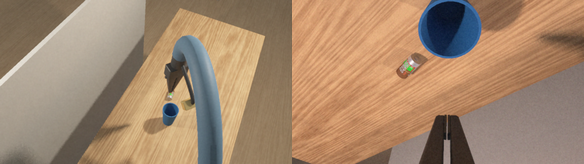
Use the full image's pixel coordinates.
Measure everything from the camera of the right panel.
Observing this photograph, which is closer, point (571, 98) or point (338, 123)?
point (338, 123)

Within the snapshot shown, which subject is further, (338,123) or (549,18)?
(338,123)

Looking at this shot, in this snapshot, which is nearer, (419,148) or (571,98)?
(571,98)

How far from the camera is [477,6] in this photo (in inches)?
10.35

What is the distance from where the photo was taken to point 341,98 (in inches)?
16.44

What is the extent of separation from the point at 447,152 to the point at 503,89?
1.550ft

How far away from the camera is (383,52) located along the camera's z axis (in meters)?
0.326

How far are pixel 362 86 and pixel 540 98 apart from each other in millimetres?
597

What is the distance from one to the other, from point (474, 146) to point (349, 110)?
0.477 metres

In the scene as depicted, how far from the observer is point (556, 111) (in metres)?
0.542

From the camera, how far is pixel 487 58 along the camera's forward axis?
0.327 m

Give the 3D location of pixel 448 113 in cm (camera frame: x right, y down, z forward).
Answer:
(2.9, 8.3, 44.4)

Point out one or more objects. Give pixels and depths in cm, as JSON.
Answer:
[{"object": "cup", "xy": [449, 25], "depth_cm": 25.6}, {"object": "battery", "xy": [408, 66], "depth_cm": 31.5}]

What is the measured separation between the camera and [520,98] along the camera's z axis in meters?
0.660

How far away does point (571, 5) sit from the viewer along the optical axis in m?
0.256

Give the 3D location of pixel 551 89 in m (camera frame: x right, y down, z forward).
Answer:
(0.417, 0.026, 0.600)

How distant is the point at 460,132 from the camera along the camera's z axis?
11.7 cm

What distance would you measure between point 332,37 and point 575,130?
2.160ft
